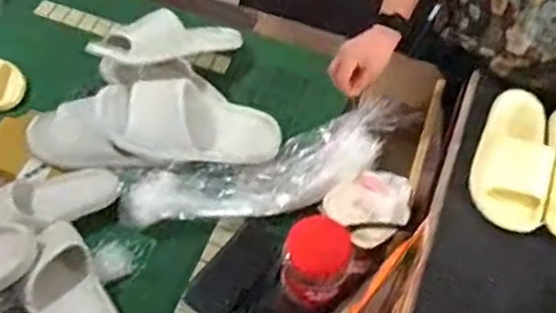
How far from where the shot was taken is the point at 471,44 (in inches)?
41.12

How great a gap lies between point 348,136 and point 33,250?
504 millimetres

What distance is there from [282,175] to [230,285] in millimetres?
193

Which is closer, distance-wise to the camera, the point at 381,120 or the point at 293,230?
the point at 293,230

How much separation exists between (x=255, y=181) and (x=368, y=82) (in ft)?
0.838

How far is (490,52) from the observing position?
1004 millimetres

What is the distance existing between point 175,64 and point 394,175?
411 mm

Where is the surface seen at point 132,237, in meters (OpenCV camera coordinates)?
(-0.215, 0.120, 0.956)

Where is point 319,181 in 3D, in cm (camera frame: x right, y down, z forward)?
(6.6, 4.0, 101.6)

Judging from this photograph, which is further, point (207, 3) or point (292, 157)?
point (207, 3)

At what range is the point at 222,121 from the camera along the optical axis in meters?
1.011

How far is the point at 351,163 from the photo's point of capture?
103.5 cm

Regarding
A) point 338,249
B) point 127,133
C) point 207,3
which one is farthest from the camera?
point 207,3

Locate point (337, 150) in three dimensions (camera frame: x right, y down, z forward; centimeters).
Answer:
(9.7, -0.9, 103.4)

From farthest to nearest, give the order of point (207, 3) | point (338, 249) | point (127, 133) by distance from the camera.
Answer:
point (207, 3) > point (127, 133) > point (338, 249)

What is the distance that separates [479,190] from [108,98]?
586 mm

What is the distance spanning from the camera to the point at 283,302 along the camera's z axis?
88.4 centimetres

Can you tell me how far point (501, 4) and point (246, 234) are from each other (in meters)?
0.521

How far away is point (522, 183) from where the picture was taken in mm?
906

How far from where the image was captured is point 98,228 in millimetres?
958

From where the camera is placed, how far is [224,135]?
1016mm

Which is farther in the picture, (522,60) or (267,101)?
(267,101)

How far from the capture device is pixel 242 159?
1.034m
